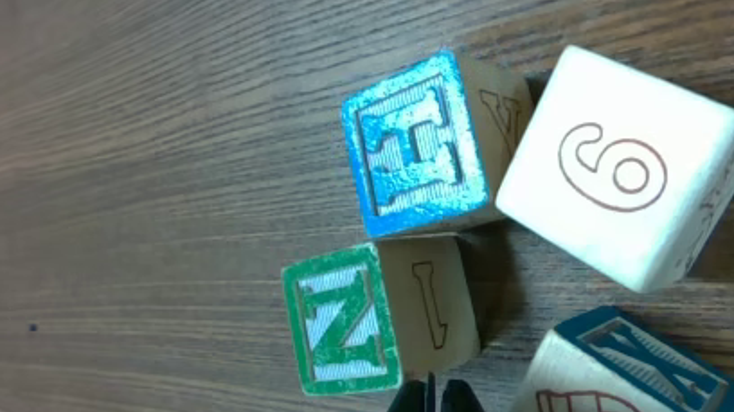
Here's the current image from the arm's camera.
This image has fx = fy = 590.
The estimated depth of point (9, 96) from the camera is 32.8 centimeters.
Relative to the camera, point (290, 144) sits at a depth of 18.0 centimeters.
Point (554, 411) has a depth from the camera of 9.4 centimeters.
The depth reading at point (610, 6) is 11.4 centimeters.
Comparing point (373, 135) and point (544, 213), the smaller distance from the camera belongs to point (544, 213).
